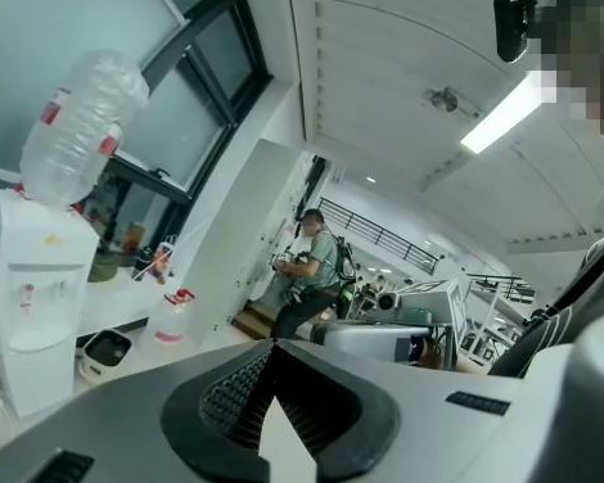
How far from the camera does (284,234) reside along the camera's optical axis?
235.9 centimetres

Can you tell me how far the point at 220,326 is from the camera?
64.44 inches

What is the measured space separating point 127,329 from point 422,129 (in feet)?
11.196

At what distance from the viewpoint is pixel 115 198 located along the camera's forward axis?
3.373 ft

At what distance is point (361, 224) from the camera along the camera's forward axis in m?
5.166

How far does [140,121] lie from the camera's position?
810mm

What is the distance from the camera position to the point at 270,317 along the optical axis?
237.2cm

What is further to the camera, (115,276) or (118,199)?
(118,199)

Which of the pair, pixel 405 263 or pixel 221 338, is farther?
pixel 405 263

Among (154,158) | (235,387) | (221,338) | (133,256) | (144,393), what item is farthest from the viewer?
(221,338)

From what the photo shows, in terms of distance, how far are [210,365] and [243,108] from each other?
2161 millimetres

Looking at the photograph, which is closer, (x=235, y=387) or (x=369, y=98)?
(x=235, y=387)

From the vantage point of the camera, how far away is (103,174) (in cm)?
84.3

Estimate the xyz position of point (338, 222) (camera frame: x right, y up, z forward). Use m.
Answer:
(0.982, 0.497, 5.184)

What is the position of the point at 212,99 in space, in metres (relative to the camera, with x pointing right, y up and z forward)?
(-0.664, 1.129, 1.216)

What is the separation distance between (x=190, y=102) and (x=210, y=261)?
1.268 metres

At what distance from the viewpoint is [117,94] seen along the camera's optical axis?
29.5 cm

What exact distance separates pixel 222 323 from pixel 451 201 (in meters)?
3.640

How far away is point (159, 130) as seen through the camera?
0.980m

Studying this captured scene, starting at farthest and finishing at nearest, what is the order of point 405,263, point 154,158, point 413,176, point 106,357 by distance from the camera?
point 405,263 > point 413,176 > point 154,158 > point 106,357

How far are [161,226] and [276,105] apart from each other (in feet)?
5.336

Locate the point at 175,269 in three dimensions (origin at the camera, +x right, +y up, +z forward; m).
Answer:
(-1.112, -0.248, 1.480)

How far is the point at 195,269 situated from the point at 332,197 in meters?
4.438
